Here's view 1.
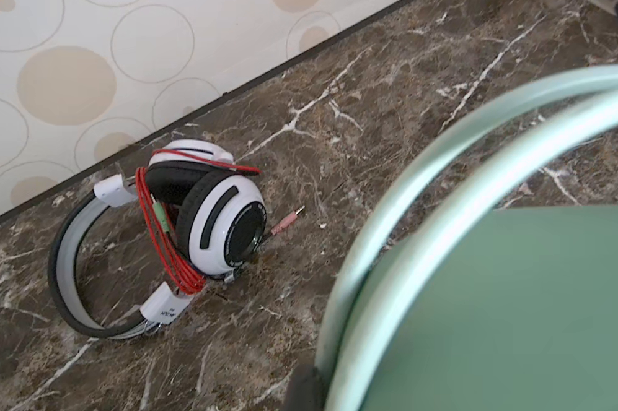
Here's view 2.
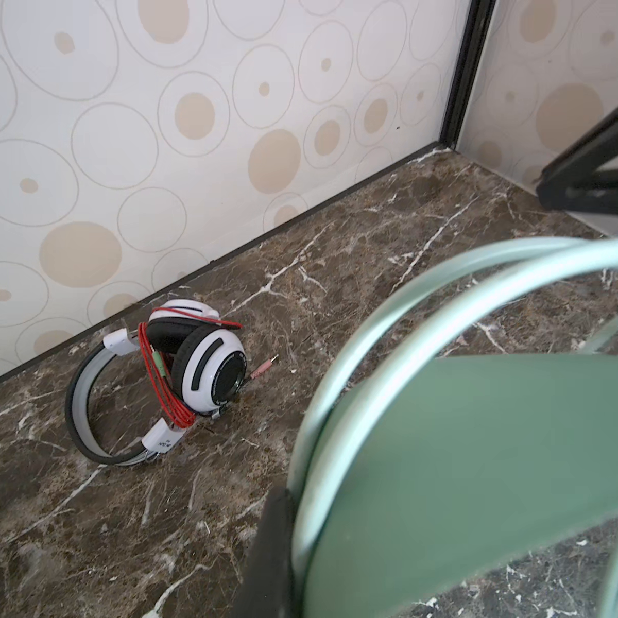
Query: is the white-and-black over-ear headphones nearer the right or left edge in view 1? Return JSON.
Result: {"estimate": "left"}
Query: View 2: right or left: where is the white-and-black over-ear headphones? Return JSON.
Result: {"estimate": "left"}
